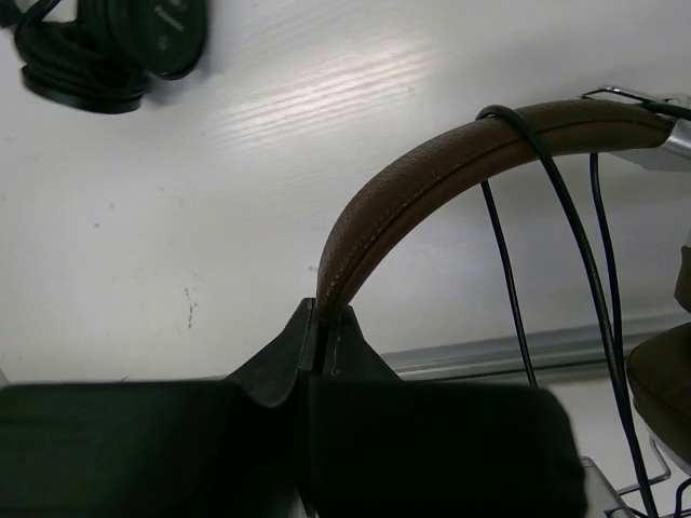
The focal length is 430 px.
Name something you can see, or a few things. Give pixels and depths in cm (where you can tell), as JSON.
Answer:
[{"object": "cable", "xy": [561, 195]}, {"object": "headband", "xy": [432, 178], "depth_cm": 10.9}]

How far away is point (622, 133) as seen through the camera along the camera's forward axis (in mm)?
111

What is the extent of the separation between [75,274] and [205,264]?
133mm

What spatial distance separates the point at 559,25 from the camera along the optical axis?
0.764 ft

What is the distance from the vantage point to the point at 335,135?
28.2 centimetres

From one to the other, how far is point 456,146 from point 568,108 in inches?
1.28

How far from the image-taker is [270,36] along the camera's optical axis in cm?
26.6

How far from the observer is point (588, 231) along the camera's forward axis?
27.3 centimetres

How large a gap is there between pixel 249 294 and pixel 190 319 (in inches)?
2.63

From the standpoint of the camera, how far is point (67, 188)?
0.34 m

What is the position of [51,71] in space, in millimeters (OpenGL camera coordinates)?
(-165, 107, -235)

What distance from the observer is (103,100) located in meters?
0.25

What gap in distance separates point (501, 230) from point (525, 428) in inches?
10.64

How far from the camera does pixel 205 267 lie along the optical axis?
344 millimetres

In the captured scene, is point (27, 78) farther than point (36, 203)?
No

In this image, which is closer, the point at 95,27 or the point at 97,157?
the point at 95,27

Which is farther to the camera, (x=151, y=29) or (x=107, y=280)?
(x=107, y=280)

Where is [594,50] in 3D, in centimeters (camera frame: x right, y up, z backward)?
(13.9, 11.9, -23.4)
